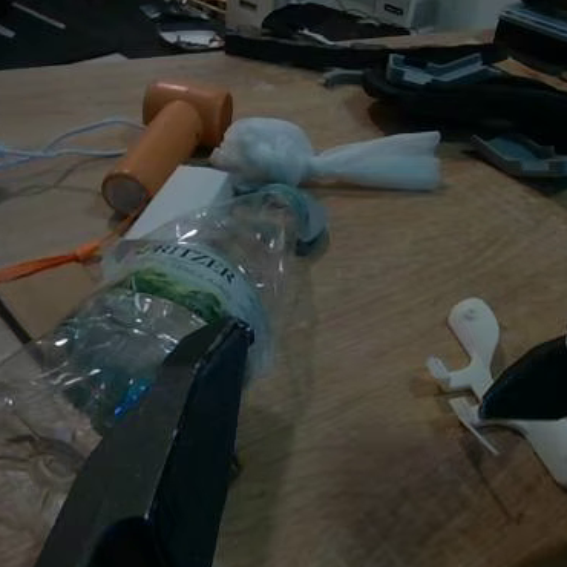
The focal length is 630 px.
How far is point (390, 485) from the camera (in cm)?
23.6
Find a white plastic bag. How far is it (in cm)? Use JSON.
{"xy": [262, 149], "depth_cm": 37.4}
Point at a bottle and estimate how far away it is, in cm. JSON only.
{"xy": [39, 412], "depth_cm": 16.9}
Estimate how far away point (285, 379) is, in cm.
27.0
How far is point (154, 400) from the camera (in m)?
0.081
